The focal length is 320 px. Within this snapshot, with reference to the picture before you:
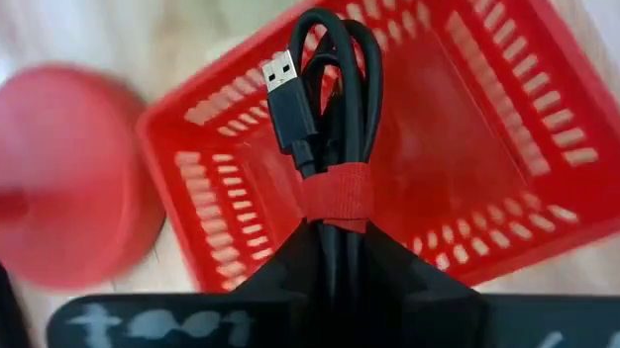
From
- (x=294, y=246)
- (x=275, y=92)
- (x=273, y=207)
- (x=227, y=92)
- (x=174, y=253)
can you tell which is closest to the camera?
(x=294, y=246)

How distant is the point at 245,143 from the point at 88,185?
0.324 feet

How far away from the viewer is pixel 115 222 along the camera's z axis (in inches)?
7.36

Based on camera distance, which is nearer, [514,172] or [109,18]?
[514,172]

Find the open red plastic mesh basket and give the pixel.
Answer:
(505, 125)

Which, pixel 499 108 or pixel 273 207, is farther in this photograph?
pixel 273 207

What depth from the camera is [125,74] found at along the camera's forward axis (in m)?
0.215

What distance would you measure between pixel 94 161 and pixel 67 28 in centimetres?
11.5

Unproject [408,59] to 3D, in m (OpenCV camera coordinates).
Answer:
(0.050, -0.058, 0.162)

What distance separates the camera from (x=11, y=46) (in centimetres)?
24.5

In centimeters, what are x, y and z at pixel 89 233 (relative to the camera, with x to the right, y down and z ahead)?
(-13.4, 3.6, 19.2)

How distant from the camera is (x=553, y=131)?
0.125 meters

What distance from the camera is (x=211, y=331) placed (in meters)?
0.035

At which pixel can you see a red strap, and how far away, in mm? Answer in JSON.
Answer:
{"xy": [338, 193], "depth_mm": 89}

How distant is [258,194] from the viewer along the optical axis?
0.184 metres

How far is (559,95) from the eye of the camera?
11.1cm

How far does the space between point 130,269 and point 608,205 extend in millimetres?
244

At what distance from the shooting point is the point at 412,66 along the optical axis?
0.162m

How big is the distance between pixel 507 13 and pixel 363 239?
0.099 m
